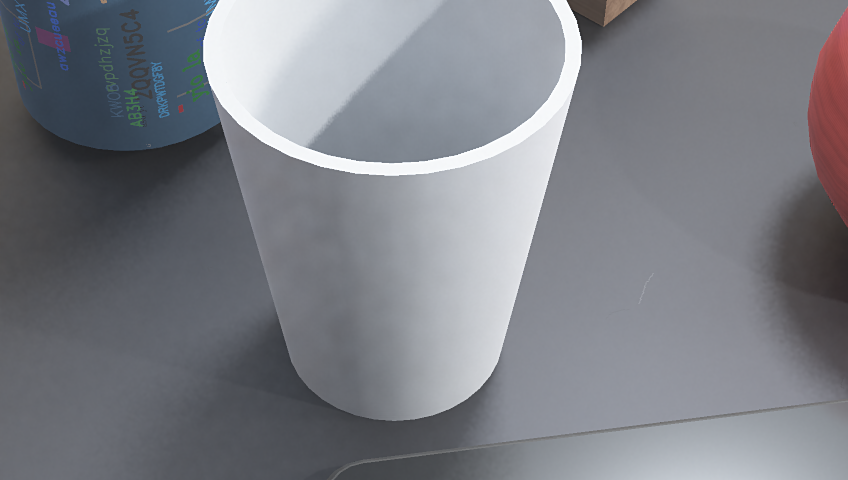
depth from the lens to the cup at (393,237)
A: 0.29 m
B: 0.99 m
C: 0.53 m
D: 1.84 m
A

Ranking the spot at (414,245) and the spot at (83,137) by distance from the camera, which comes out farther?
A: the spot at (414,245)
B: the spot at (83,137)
B

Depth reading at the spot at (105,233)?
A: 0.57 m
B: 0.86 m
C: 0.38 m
C

